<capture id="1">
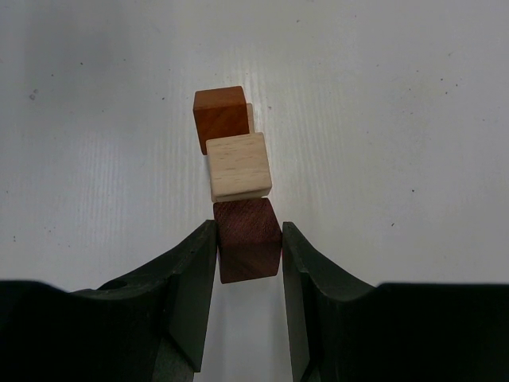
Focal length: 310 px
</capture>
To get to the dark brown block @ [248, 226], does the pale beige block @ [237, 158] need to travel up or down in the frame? Down.
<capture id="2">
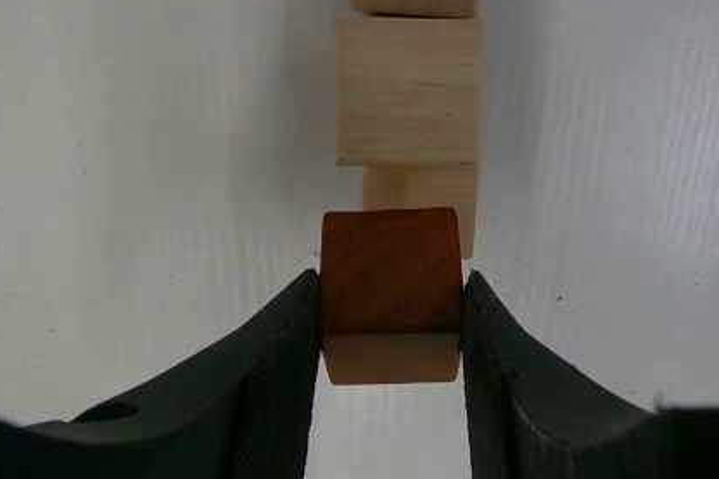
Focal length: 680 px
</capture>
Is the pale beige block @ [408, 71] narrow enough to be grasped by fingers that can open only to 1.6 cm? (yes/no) No.
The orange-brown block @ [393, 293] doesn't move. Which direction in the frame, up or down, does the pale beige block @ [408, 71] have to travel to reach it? Down.
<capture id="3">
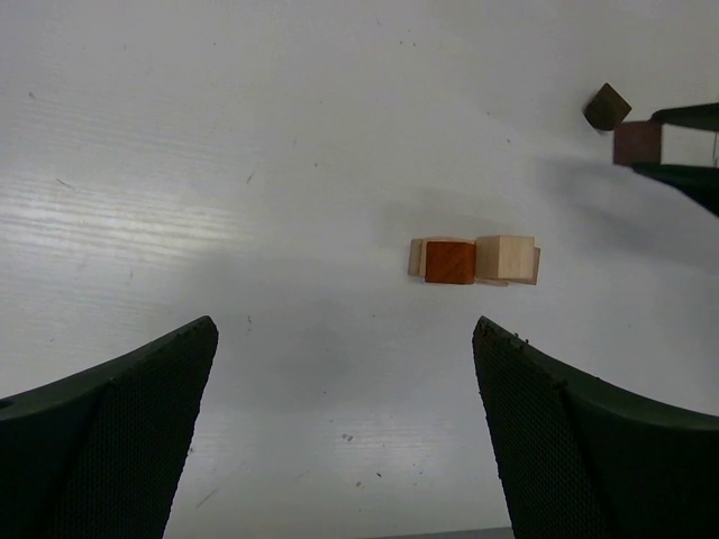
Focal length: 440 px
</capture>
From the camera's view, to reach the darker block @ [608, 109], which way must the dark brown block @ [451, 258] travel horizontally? Right.
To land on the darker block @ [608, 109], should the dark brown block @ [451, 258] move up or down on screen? Up.
